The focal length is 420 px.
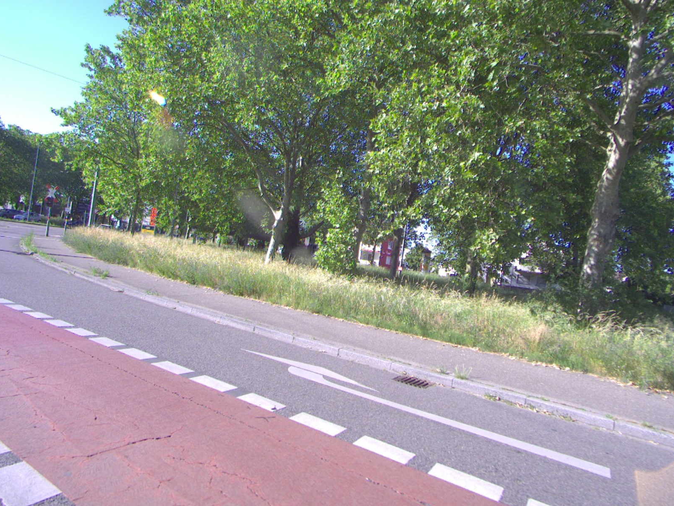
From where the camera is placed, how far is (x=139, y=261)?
16278 millimetres

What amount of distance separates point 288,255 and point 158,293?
2584 centimetres

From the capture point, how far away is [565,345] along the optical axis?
299 inches

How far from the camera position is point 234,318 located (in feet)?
28.7

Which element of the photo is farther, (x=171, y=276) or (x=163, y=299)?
(x=171, y=276)

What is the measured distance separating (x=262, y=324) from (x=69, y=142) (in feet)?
91.5

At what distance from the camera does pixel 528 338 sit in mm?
8029

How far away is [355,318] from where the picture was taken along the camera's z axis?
9.90m

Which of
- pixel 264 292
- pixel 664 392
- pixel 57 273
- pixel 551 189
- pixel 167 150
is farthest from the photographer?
pixel 167 150

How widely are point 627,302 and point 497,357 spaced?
14.0 feet

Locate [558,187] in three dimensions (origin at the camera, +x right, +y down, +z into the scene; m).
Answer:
(5.06, -1.45, 9.37)

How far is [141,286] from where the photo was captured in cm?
1214

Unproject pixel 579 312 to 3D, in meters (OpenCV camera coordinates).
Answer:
(6.26, 1.48, 10.48)

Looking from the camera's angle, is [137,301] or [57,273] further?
[57,273]

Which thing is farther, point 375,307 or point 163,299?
point 163,299

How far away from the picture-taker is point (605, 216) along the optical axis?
10.8 meters

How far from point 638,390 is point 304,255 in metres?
31.0

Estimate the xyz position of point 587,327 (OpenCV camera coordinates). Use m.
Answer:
(5.97, 1.71, 9.65)

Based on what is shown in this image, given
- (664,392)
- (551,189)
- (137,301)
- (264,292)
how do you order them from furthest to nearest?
(264,292), (137,301), (551,189), (664,392)

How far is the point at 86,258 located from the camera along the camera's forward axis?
750 inches

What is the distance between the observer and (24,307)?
7578mm

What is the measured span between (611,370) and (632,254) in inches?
1486

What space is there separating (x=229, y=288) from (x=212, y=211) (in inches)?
1091
